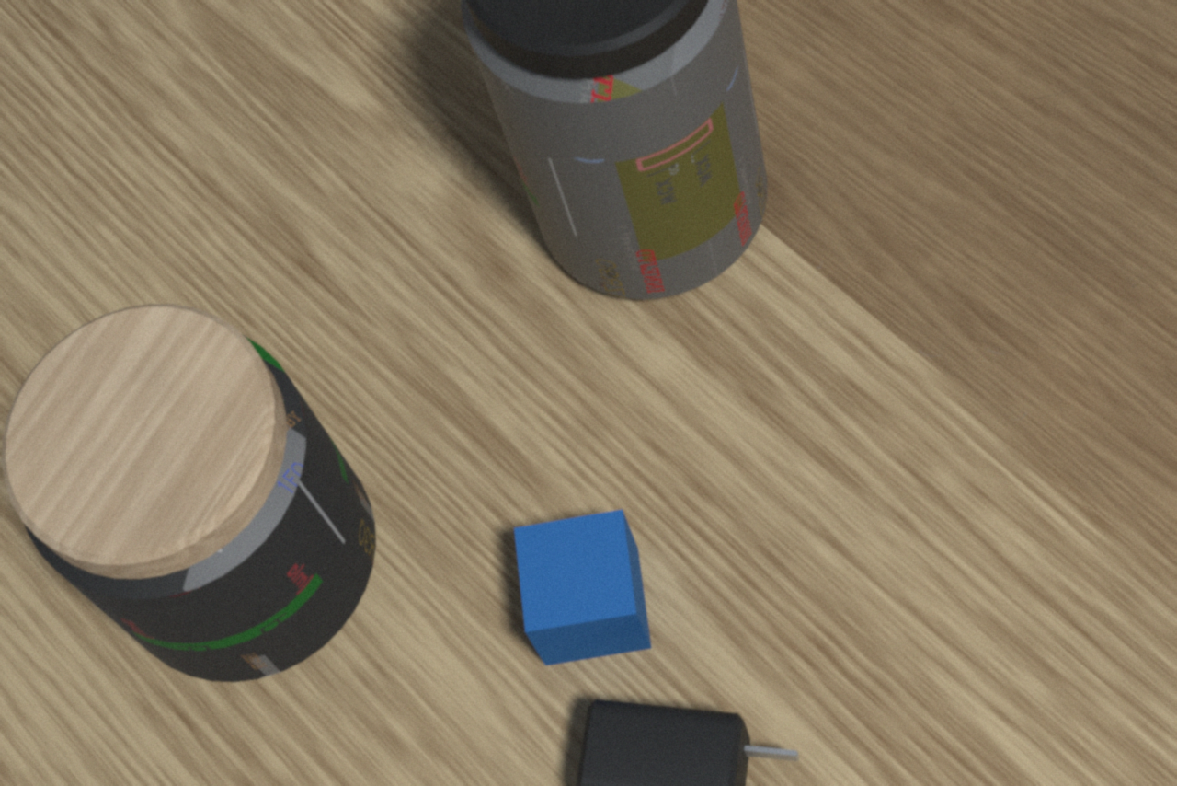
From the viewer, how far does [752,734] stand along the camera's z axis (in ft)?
1.998

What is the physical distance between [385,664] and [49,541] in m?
0.122

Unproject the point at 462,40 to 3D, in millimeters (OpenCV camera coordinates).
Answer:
(-44, -123, 728)

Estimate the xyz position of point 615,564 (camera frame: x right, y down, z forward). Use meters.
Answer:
(0.008, 0.049, 0.603)

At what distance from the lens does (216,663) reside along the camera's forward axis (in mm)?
618

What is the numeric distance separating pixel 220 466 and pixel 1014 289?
0.842ft

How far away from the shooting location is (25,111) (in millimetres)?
746

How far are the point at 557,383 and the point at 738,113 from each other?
110 mm

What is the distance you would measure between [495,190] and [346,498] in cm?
13.5

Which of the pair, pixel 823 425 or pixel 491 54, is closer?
pixel 491 54

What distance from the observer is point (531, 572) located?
0.606 metres

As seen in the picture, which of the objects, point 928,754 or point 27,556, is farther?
point 27,556

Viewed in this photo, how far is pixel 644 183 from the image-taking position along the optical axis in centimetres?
60.3

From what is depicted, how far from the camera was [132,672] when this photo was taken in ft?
2.129

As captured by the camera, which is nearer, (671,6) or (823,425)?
(671,6)

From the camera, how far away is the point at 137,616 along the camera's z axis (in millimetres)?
582

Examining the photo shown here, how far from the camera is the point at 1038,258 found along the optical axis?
659 mm
